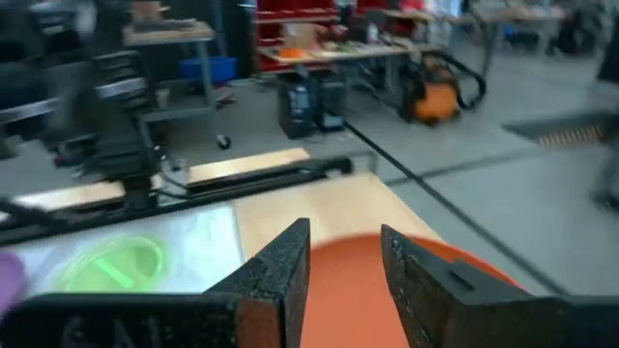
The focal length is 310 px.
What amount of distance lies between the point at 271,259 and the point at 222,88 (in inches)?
151.21

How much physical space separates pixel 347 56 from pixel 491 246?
1.903 meters

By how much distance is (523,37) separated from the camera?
16.808 feet

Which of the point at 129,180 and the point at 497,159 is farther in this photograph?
the point at 497,159

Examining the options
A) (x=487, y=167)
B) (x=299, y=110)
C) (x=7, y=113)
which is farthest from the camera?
(x=299, y=110)

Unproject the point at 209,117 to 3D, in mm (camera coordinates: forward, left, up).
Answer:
(3388, 1103, 630)

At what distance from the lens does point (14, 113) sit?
28.6cm

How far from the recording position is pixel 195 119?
3338 millimetres

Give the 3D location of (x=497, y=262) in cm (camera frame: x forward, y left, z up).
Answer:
(154.3, -93.0, -43.4)

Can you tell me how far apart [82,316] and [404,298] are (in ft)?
0.236

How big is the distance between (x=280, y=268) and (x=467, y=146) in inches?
114.56

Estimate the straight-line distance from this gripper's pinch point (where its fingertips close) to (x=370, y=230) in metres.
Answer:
0.238

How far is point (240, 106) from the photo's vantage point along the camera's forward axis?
366.4 centimetres

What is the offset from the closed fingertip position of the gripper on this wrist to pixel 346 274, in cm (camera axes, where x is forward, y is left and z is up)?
(16.0, -2.0, -6.7)

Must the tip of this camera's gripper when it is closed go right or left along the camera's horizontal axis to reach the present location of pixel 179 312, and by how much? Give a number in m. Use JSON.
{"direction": "left", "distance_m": 0.026}

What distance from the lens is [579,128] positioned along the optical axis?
9.444ft

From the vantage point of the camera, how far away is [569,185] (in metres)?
2.093

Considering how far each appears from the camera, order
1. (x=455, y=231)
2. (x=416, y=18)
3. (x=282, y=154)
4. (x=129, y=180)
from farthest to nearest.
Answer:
(x=416, y=18)
(x=455, y=231)
(x=282, y=154)
(x=129, y=180)

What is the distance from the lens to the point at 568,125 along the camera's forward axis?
2933 millimetres

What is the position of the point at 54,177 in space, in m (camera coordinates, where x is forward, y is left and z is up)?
(2.293, 1.903, -0.015)

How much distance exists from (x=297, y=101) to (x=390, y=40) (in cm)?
130.6

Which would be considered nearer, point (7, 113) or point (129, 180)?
point (7, 113)

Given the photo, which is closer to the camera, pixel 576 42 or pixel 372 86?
pixel 372 86

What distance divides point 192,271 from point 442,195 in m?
1.883

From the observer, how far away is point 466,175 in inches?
88.31

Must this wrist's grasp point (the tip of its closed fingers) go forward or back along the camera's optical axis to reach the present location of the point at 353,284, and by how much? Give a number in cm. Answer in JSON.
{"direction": "forward", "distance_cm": 15.5}

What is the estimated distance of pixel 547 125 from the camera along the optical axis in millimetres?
2952
